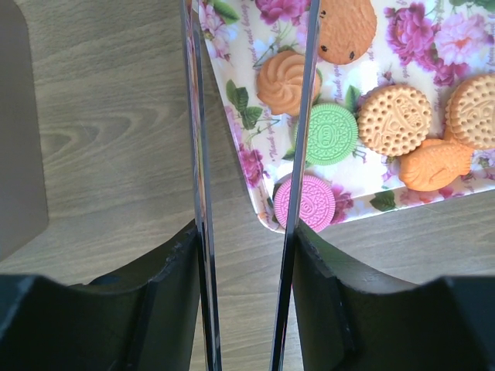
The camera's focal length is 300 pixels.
Question: To push the floral-patterned rectangular tray near (431, 44) out of the shot without it ever being centred, should the camera turn right or left?
Answer: left

Question: If arms enter from the left and right edges of the photo and the nearer arm always does the grasp, should the right arm take the floral-patterned rectangular tray near (431, 44)?
Answer: yes

